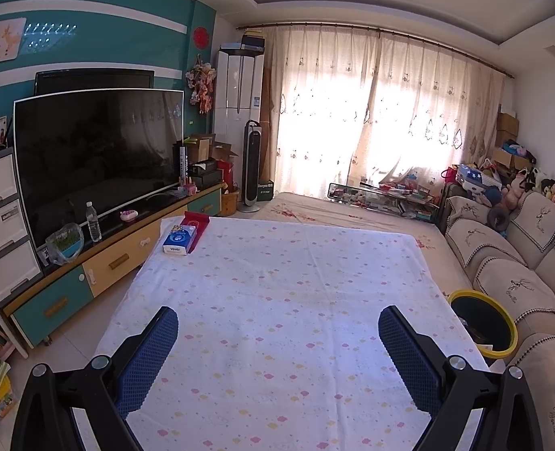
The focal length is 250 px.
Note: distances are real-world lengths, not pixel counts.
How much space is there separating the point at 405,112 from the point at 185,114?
93.80 inches

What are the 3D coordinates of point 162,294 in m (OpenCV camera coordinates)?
(-0.190, 0.112, 0.369)

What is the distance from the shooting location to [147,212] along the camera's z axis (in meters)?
1.516

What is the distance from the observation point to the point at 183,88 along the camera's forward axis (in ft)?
6.797

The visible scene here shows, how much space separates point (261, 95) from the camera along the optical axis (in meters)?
2.630

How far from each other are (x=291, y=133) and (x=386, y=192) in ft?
4.310

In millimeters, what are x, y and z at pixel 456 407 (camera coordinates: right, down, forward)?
(49, 48, 39)

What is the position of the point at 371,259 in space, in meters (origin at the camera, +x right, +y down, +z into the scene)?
(0.209, 0.074, 0.521)

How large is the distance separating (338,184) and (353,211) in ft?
1.636

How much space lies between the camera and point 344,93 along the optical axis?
2.510 m

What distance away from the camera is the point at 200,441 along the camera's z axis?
169 millimetres

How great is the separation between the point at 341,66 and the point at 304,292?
2.872 m

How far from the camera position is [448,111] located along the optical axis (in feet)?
7.051

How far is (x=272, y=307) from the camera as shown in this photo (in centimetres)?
37.2

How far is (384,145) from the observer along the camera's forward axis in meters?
2.610

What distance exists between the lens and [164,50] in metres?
1.673

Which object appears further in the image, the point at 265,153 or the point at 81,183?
the point at 265,153

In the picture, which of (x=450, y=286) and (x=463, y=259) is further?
(x=463, y=259)

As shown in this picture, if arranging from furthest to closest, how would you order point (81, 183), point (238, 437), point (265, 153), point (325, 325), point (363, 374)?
point (265, 153), point (81, 183), point (325, 325), point (363, 374), point (238, 437)

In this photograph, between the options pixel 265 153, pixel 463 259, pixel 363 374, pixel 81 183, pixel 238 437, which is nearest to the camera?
pixel 238 437

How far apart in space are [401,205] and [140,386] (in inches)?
108.91

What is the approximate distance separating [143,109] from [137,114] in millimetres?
64
